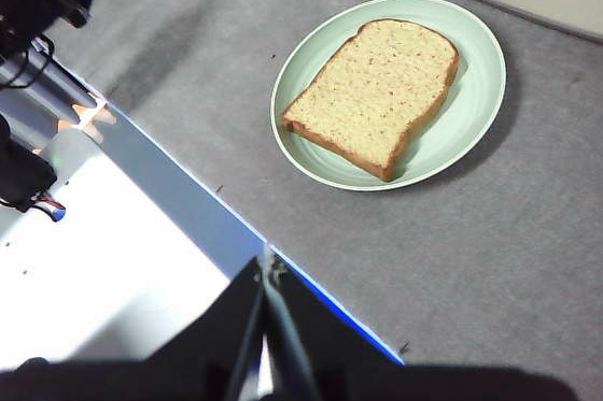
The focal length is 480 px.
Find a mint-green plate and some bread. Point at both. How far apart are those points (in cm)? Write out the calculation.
Mint-green plate: pixel (467, 114), depth ≈ 40.1 cm
Bread: pixel (381, 87), depth ≈ 42.0 cm
Difference in the image plane ≈ 7.1 cm
Depth difference = 42.0 - 40.1 = 1.9 cm
Distance = √(difference in the image plane² + depth difference²) = √(7.1² + 1.9²) = 7.3 cm
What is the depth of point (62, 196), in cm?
54.1
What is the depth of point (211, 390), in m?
0.06
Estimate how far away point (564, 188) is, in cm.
35.1
